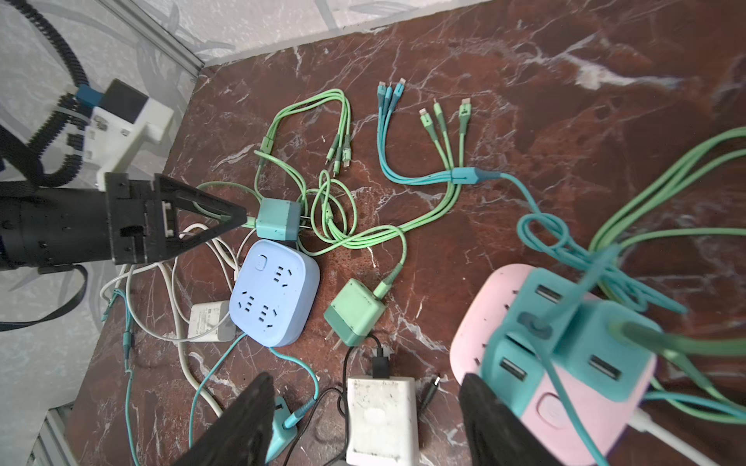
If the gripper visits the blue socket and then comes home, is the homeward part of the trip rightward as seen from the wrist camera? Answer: yes
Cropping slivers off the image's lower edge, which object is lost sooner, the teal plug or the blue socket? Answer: the blue socket
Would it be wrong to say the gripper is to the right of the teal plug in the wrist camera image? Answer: no
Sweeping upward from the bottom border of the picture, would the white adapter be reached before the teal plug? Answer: yes
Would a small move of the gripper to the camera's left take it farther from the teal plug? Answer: no
